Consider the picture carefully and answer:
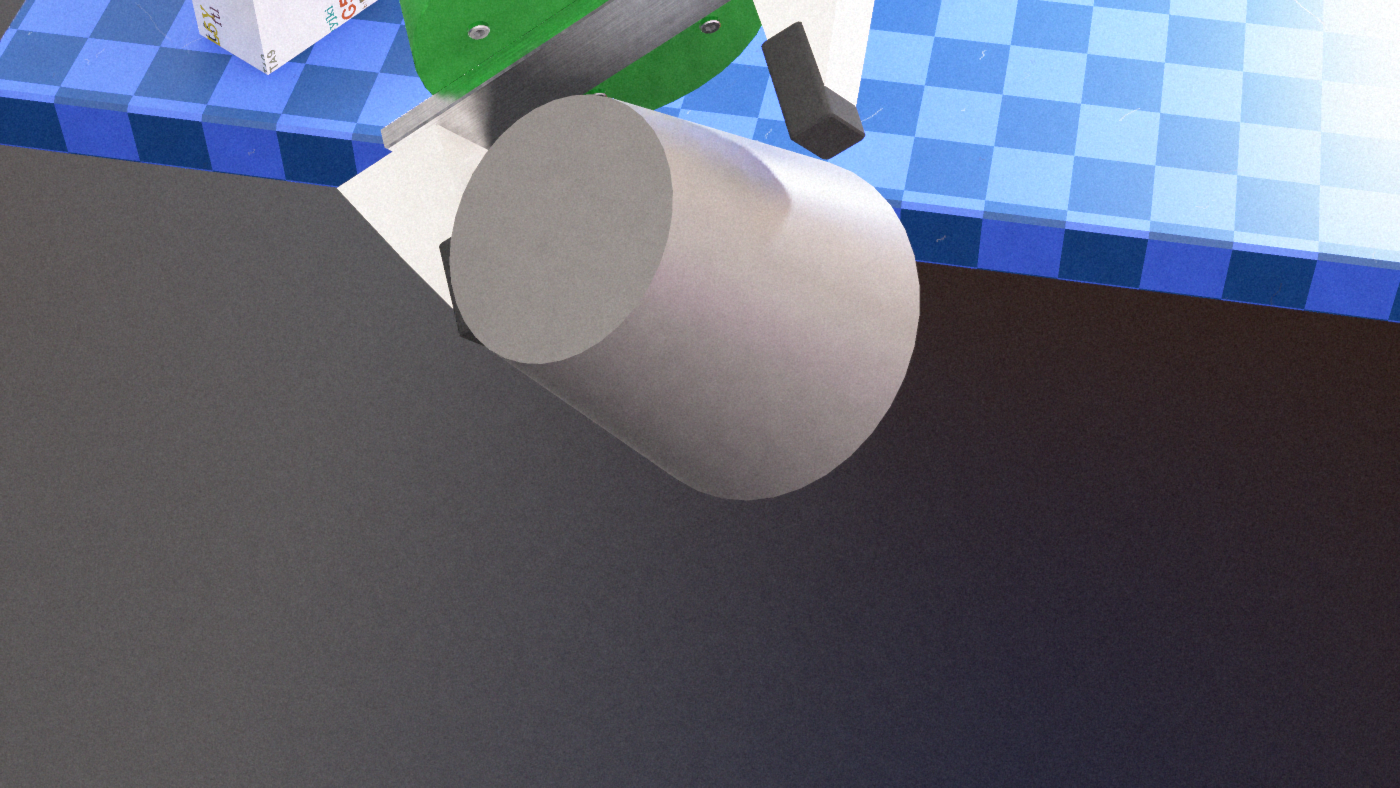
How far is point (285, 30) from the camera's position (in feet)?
2.884

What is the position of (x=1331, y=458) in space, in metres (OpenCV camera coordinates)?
(0.528, 0.054, 1.899)

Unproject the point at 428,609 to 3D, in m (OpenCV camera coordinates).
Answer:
(-0.216, 0.172, 1.806)

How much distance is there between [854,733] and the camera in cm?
172.3

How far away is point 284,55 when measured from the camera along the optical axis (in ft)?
2.906

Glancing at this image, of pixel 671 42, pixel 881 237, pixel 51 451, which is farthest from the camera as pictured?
pixel 51 451

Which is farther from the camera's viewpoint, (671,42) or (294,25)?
(294,25)

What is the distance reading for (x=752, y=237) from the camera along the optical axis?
17.95 inches

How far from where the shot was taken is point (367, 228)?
2.099 m

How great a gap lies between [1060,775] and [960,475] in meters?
0.297

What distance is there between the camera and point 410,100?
0.874 metres

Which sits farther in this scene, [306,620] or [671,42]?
[306,620]

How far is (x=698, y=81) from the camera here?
54.6cm

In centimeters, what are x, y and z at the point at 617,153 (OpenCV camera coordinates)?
(-1.6, -4.8, 45.1)

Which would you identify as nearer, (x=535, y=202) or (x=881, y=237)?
(x=535, y=202)

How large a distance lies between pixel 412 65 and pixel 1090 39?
0.266 metres

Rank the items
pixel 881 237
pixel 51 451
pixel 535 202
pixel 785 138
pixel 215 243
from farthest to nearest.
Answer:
pixel 215 243 > pixel 51 451 > pixel 785 138 > pixel 881 237 > pixel 535 202

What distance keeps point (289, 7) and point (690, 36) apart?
38.5cm

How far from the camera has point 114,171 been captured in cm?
215.5

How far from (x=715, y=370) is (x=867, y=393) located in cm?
4.2

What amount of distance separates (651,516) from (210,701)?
382 millimetres

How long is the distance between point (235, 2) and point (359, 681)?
973 mm

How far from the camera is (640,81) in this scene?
0.539 m
